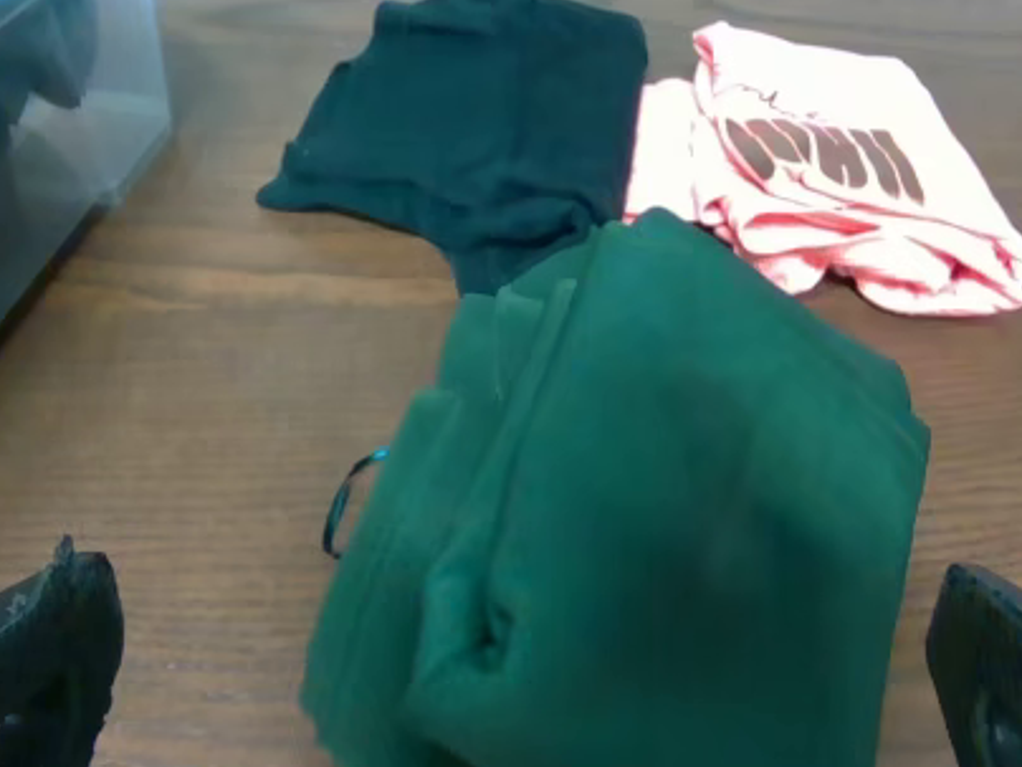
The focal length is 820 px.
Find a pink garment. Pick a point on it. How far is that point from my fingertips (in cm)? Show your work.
Where the fingertips would meet: at (522, 627), depth ≈ 9.5 cm
Pink garment: at (798, 153), depth ≈ 32.2 cm
Ahead = object depth - fingertip depth = 32.2 - 9.5 = 22.7 cm
Right of the fingertips ≈ 10.8 cm
Down from the fingertips ≈ -10.3 cm
Total distance = sqrt(ahead^2 + right^2 + down^2) = sqrt(22.7^2 + 10.8^2 + (-10.3)^2) = 27.2 cm
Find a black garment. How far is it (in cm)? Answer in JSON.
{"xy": [461, 143], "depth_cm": 36.4}
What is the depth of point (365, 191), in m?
0.355
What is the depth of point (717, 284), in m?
0.212
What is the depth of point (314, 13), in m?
0.490
